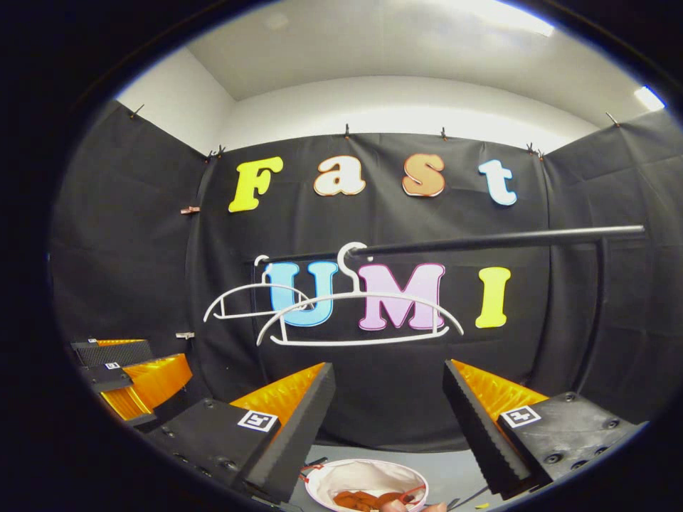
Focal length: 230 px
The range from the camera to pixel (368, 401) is 0.798 metres.
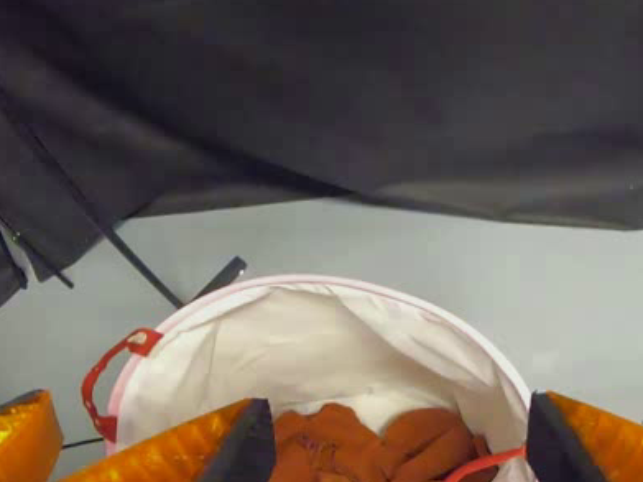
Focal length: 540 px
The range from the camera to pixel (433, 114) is 0.759 metres.
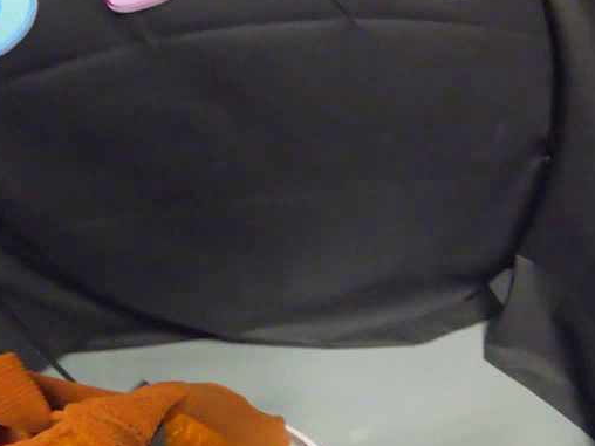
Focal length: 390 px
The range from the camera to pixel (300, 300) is 0.869 metres.
